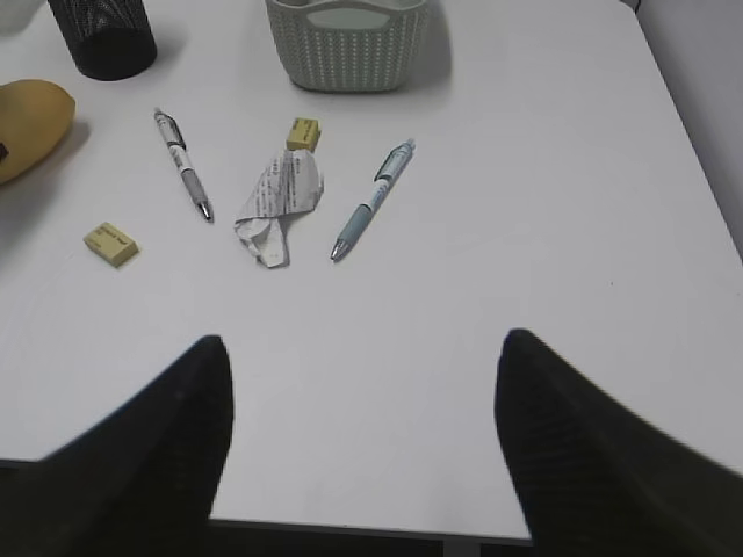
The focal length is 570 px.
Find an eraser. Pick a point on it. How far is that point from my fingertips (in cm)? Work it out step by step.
Where the fingertips would meet: pixel (368, 376), depth ≈ 12.1 cm
Eraser: pixel (107, 240), depth ≈ 41.0 cm
Ahead = object depth - fingertip depth = 41.0 - 12.1 = 28.9 cm
Right of the fingertips ≈ -18.9 cm
Down from the fingertips ≈ -3.7 cm
Total distance = √(ahead² + right² + down²) = √(28.9² + (-18.9)² + (-3.7)²) = 34.7 cm
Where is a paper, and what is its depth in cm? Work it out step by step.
Position in the image: (290, 185)
Edge pixels: (255, 255), (307, 151)
Span in the image = √((307 - 255)² + (255 - 151)²) = 116 px
True span ≈ 9.3 cm
Distance from the camera = focal length · true span / span in the image = 570 · 9.3 / 116 = 45.7 cm
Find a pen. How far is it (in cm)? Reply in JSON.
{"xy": [401, 156], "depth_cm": 47.7}
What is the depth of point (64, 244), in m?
0.42
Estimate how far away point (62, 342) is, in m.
0.37
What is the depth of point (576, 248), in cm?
42.6
